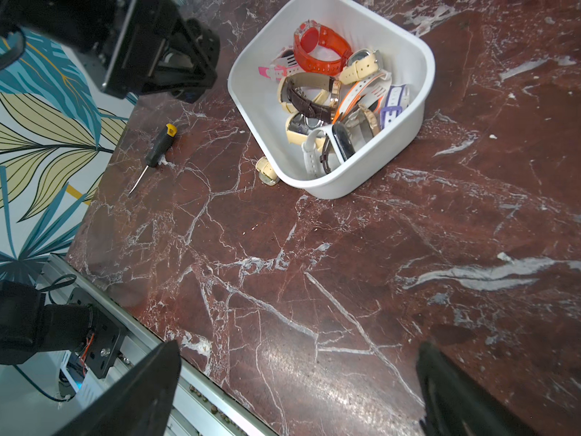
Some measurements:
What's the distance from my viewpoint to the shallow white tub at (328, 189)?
roughly 230 millimetres
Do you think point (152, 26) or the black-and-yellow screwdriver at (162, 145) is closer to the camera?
point (152, 26)
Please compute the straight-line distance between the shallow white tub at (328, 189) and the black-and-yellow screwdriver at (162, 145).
roughly 381 millimetres
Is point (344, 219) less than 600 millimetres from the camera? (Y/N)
Y
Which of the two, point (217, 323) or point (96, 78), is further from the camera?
point (217, 323)
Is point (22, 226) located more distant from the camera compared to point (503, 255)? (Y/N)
Y
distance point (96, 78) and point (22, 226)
roughly 630 millimetres
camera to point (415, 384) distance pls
roughly 193 millimetres
